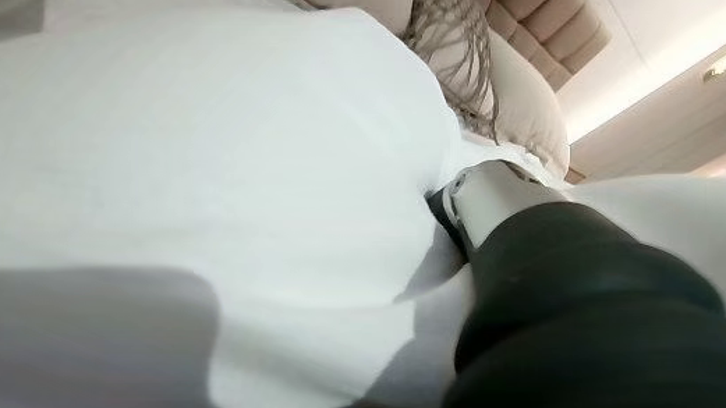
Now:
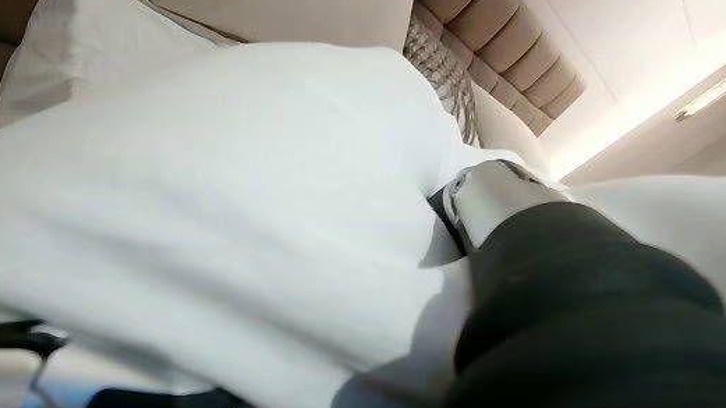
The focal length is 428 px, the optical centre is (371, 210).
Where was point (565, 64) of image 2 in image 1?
[589, 13]
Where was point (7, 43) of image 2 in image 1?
out of view
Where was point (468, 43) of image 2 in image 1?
out of view
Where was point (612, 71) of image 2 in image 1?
[639, 24]
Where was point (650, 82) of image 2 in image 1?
[678, 37]
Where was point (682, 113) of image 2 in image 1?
[710, 71]
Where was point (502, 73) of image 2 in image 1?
[521, 20]
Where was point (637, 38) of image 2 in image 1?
out of view
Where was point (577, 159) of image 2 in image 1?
[595, 119]
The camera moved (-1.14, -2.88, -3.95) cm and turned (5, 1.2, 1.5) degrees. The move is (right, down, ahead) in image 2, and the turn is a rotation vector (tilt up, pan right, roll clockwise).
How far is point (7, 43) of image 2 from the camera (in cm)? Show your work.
In image 1: out of view, so can't triangulate
Estimated depth ~ 70.0 cm
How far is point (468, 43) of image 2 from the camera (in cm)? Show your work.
In image 1: out of view, so can't triangulate
Estimated depth ~ 153.4 cm
